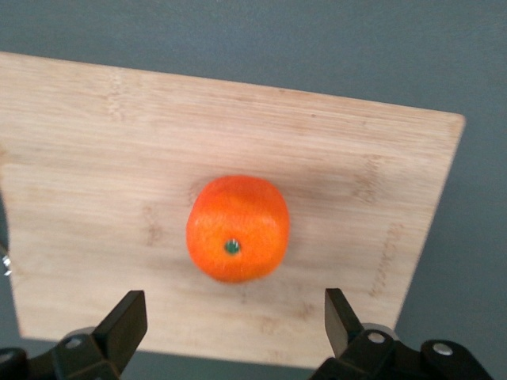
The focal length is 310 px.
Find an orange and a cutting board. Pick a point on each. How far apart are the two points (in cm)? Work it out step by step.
Orange: pixel (238, 228), depth ≈ 17.6 cm
Cutting board: pixel (333, 158), depth ≈ 21.9 cm
Gap in the image plane ≈ 7.9 cm
Depth gap = 21.9 - 17.6 = 4.3 cm
Distance = √(gap in the image plane² + depth gap²) = √(7.9² + 4.3²) = 9.0 cm
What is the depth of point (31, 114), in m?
0.211
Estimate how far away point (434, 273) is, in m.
0.261
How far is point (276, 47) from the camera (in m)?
0.207
